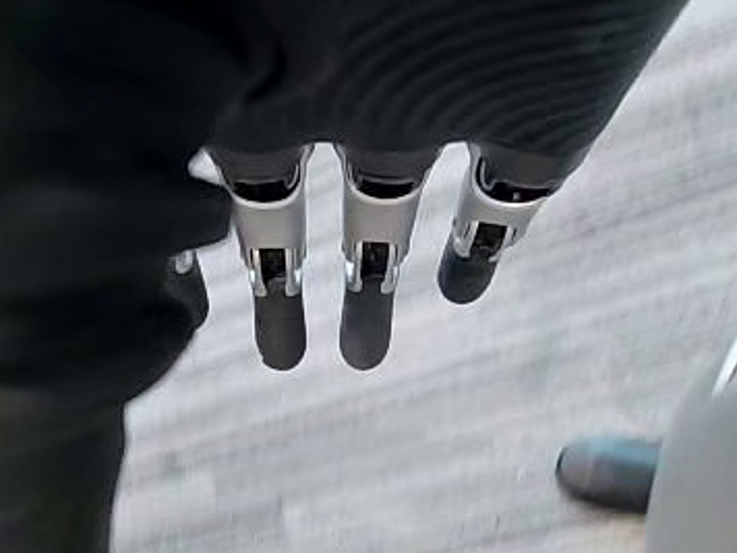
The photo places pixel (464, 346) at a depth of 57 cm.
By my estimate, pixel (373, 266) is 15 cm from the camera.
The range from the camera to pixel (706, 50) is 59 cm.
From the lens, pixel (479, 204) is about 14 cm away.
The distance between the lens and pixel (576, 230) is 58 cm.
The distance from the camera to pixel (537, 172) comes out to 11 cm.
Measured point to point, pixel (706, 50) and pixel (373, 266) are 56 cm apart.
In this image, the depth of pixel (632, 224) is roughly 56 cm.
